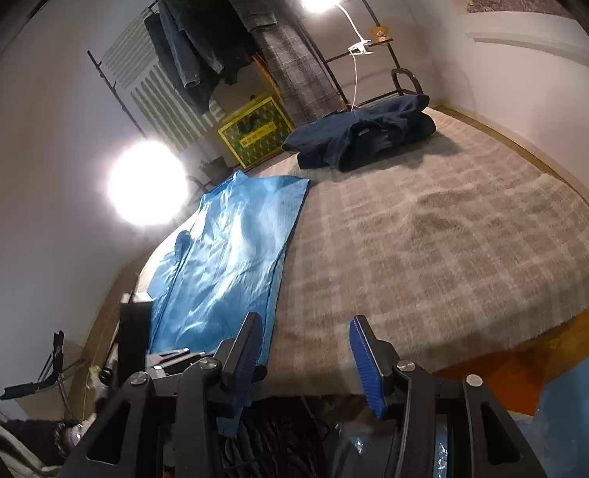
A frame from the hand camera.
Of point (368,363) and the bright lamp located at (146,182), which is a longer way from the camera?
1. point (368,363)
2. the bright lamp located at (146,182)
2
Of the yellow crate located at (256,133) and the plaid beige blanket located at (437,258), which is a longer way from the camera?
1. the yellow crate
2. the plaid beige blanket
1
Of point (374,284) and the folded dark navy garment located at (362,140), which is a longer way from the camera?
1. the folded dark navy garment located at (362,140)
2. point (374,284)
1
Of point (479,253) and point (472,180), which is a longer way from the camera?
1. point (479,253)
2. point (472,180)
2
